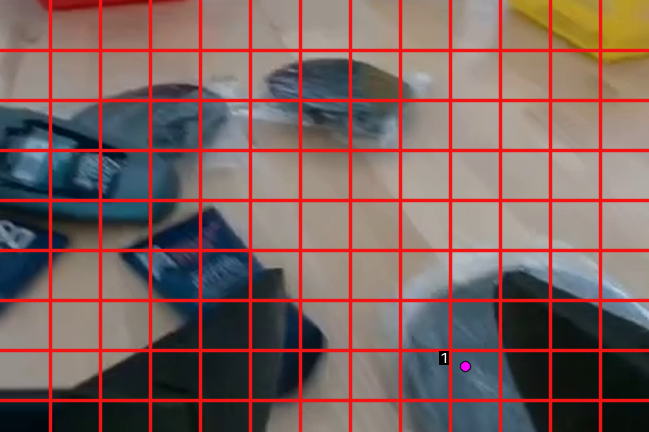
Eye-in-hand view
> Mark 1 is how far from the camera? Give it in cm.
17 cm
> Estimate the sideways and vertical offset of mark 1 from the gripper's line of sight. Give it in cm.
3 cm to the right; 6 cm down
